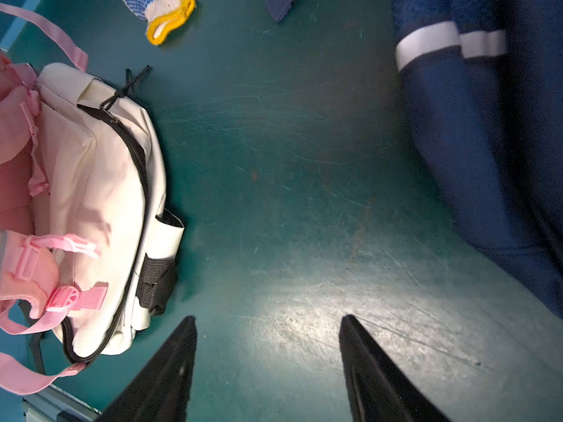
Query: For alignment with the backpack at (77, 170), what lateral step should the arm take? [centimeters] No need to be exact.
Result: left: 21
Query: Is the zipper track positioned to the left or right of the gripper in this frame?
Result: left
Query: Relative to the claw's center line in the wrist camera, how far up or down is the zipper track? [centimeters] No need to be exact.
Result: up: 6
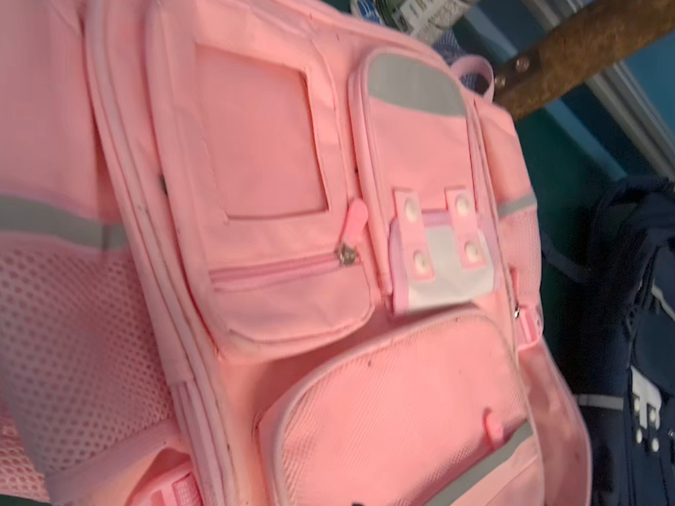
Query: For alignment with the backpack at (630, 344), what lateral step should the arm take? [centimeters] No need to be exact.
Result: right: 33
